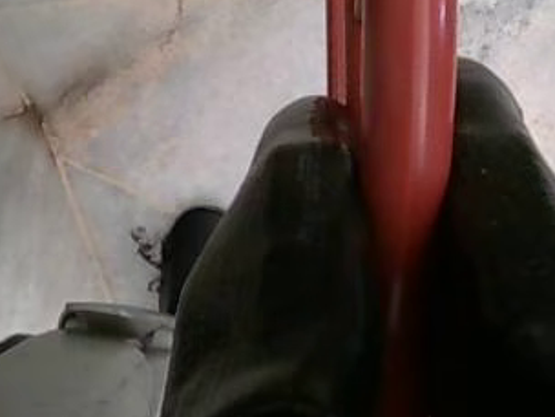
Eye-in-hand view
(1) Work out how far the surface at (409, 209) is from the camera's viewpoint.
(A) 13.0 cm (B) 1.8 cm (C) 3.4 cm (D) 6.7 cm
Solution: D
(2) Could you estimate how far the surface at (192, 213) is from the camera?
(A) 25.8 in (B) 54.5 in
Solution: A
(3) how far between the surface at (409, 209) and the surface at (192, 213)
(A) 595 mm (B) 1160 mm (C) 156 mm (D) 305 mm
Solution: A
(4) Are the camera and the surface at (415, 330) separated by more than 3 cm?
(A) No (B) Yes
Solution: B
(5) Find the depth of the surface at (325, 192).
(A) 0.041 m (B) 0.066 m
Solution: B
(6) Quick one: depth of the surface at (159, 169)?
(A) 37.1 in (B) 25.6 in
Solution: B
